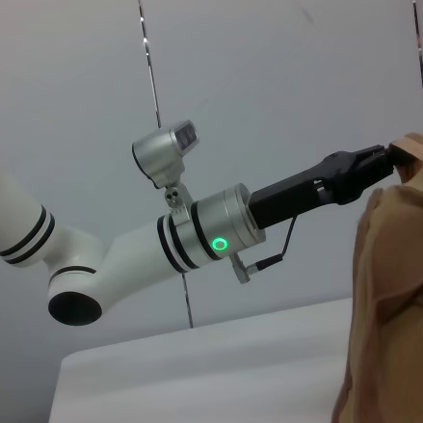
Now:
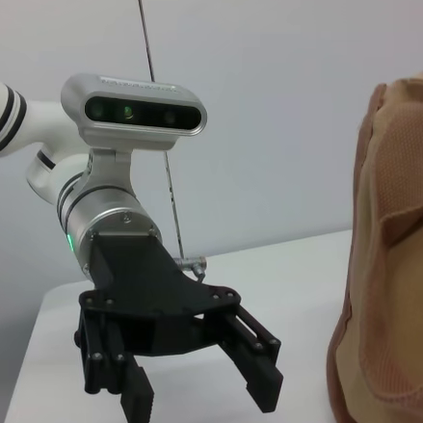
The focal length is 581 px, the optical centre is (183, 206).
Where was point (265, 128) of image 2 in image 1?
hidden
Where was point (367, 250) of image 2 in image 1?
[364, 325]
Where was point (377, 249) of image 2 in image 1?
[372, 325]
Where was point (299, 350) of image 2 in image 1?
[302, 414]
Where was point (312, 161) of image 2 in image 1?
[316, 236]
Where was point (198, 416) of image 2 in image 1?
out of view
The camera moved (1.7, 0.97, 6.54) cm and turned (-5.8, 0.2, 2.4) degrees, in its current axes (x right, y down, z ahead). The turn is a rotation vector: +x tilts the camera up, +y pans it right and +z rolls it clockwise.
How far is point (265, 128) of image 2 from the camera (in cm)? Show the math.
In image 1: hidden, so can't triangulate
Depth ≈ 79.5 cm
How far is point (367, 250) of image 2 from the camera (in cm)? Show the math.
In image 1: (364, 325)
Lens distortion: small
Corrected for the turn = (364, 325) rotated by (5.8, -0.2, -2.4) degrees = (363, 257)
Shift in y = 257 - 250 = 7 px, too small to triangulate
Depth ≈ 34.3 cm
